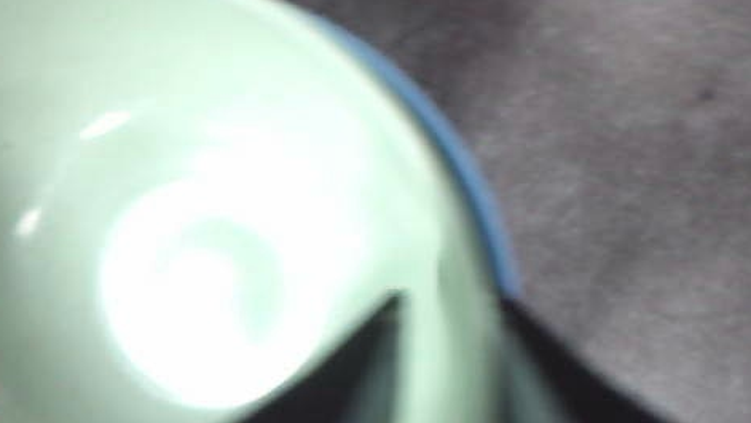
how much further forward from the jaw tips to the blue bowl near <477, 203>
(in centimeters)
0.8cm
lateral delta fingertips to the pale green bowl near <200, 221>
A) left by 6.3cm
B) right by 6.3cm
A)
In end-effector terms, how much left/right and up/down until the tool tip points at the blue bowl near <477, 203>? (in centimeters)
right by 0.5cm / up by 1.8cm
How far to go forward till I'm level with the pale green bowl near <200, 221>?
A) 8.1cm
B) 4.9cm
B)
